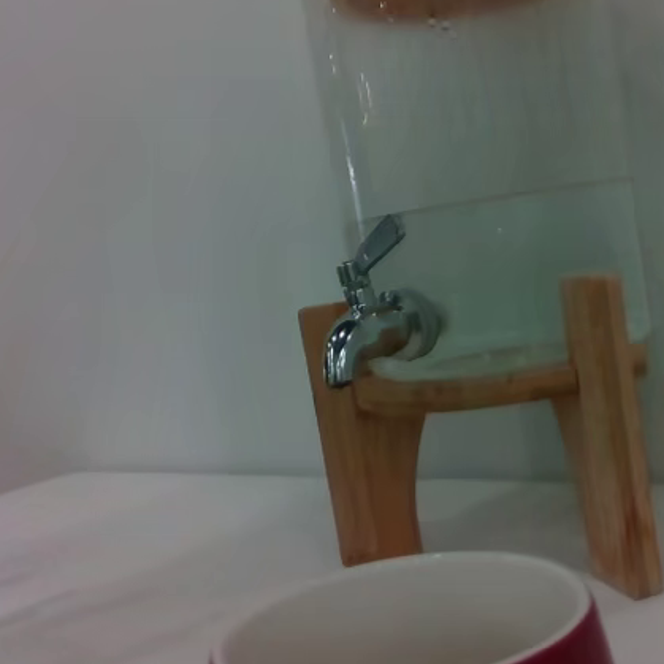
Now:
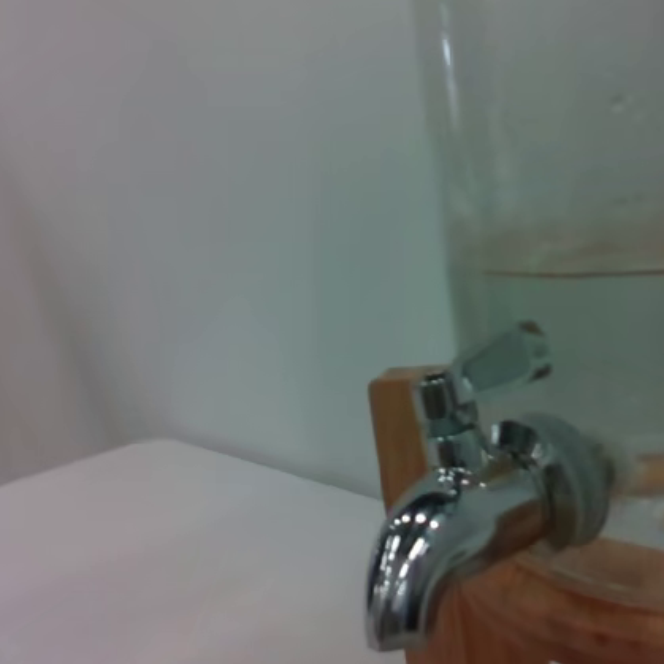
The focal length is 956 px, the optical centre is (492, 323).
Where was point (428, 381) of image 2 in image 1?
[342, 265]
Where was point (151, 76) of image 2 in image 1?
[77, 172]
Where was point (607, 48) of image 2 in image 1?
[423, 104]
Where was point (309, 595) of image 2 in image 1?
[234, 522]
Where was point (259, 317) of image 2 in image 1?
[170, 351]
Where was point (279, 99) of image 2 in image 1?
[191, 180]
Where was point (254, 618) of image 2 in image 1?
[195, 536]
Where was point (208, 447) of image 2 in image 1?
[119, 472]
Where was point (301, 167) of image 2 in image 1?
[209, 228]
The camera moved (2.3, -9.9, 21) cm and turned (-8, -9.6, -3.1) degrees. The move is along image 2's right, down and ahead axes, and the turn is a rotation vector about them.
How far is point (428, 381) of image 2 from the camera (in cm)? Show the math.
Match in image 1: (342, 265)
Lens distortion: small
With the camera's turn undone = (342, 265) rotated by (8, 9.6, 3.1) degrees = (509, 126)
Shift in y = 126 - 381 = -255 px
Pixels from centre = 126 - 323 = -197 px
Depth = (focal length * move down - pixels from centre * move ahead) / shift = (956 * (-9.9) - (-197) * 21) / (-255) = (-9464.4 - (-4137)) / (-255) = -5327.4 / (-255) = 20.9 cm
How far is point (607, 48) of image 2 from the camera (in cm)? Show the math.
Match in image 1: (423, 104)
Lens distortion: small
With the camera's turn undone = (423, 104) rotated by (8, 9.6, 3.1) degrees = (601, -42)
Shift in y = -42 - 48 = -90 px
Pixels from centre = -42 - 323 = -365 px
Depth = (focal length * move down - pixels from centre * move ahead) / shift = (956 * (-9.9) - (-365) * 21) / (-90) = (-9464.4 - (-7665)) / (-90) = -1799.4 / (-90) = 20.0 cm
